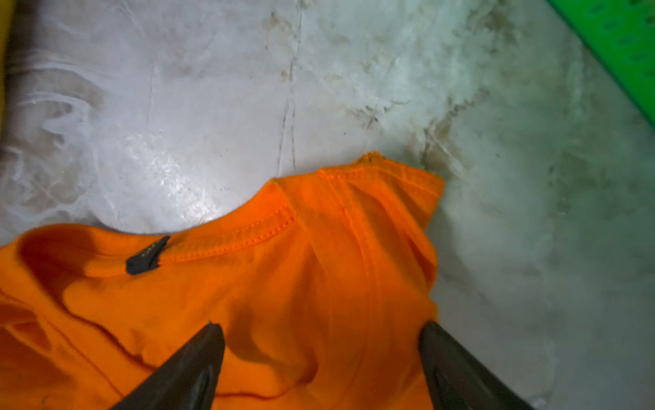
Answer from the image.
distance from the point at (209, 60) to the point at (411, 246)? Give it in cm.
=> about 12.6 centimetres
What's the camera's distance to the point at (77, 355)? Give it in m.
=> about 0.119 metres
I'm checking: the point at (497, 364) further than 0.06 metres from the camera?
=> yep
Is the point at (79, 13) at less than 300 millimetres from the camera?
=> yep
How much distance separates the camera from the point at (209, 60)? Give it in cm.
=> about 11.4 centimetres
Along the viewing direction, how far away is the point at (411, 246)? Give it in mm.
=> about 97 millimetres
